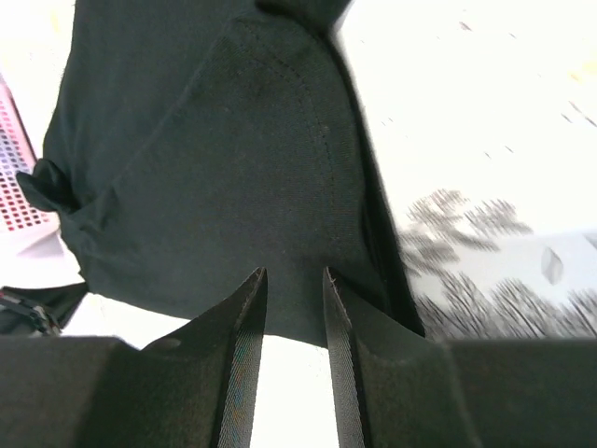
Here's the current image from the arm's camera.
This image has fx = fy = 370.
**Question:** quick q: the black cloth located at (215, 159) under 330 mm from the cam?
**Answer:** yes

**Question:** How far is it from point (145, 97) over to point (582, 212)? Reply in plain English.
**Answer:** About 230 mm.

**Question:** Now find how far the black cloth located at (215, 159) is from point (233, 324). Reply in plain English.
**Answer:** My estimate is 119 mm.

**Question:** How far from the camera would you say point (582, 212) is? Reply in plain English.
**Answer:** That's 81 mm.

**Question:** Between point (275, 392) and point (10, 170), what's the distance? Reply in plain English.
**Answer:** Just about 672 mm.

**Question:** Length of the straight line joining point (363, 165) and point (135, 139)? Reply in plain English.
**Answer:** They're about 203 mm apart.

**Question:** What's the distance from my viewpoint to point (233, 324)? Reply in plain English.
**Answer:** Close to 88 mm.

